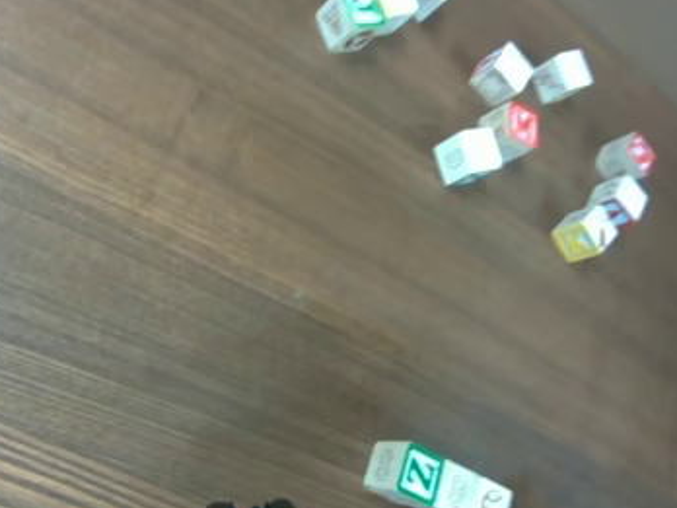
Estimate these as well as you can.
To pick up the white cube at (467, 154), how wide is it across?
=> Around 1.6 in across.
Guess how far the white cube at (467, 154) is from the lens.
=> The white cube at (467, 154) sits about 16.9 in away.
